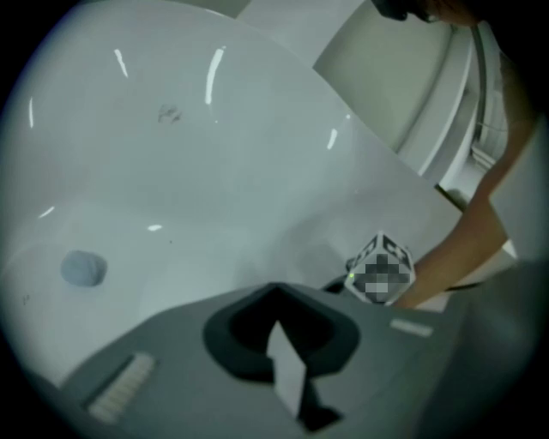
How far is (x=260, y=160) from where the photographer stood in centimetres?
24.7

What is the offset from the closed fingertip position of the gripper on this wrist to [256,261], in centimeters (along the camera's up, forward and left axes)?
(-5.1, 20.0, 5.8)

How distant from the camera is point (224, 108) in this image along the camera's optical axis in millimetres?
173

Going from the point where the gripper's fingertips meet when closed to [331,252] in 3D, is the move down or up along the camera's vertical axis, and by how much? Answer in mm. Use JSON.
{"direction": "down", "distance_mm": 46}

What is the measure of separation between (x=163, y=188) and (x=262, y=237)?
24.2 cm

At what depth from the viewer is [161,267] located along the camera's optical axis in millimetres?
188

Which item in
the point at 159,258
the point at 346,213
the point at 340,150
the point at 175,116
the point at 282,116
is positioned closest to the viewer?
the point at 175,116

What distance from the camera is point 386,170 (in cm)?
28.1

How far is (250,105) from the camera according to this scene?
0.189m

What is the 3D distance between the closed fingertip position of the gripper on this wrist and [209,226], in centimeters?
21.6

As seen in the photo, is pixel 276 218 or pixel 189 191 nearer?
pixel 189 191

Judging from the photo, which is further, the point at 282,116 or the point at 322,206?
the point at 322,206

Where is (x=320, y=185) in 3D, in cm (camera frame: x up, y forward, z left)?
(8.9, 31.5, -11.3)

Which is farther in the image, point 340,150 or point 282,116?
point 340,150

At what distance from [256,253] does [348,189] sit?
0.299 metres

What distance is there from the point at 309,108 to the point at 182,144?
0.261 metres

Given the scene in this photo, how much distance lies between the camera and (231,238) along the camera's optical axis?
287mm

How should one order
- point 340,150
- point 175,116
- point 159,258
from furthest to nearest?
point 340,150 → point 159,258 → point 175,116

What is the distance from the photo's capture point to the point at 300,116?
0.228 m

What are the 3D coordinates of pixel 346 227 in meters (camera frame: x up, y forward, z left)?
(-0.023, 0.360, -0.213)

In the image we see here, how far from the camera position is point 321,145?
0.276 m

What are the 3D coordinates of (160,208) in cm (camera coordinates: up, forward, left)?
(2.2, 19.8, 22.0)

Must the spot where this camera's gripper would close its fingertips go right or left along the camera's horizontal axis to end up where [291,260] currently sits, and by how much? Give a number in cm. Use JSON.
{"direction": "right", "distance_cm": 3.6}

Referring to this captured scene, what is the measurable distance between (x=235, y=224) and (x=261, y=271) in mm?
134

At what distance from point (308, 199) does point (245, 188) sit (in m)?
0.160

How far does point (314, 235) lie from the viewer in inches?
14.59

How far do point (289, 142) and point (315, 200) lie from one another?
6.16 inches
